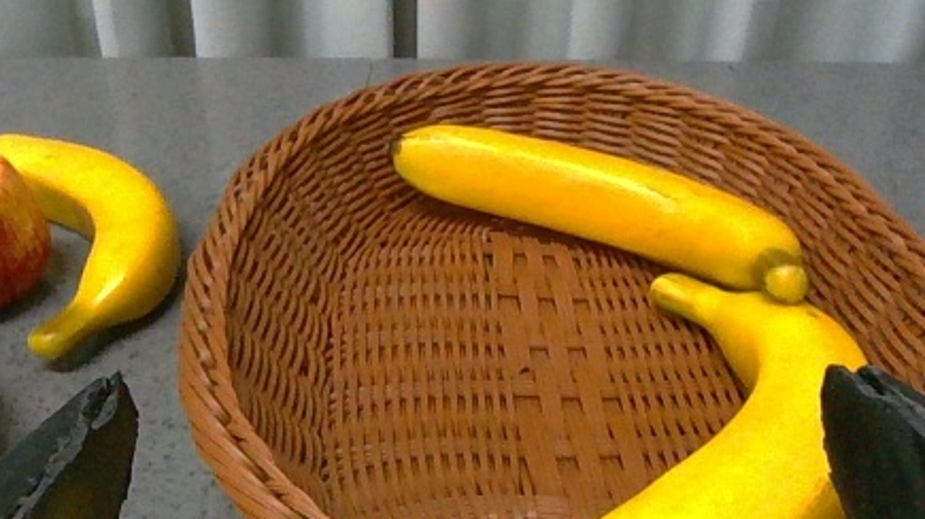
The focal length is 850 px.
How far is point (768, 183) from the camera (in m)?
0.372
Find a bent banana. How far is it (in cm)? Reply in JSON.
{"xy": [645, 209], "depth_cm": 36.0}
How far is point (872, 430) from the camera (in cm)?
9.1
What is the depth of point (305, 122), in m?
0.391
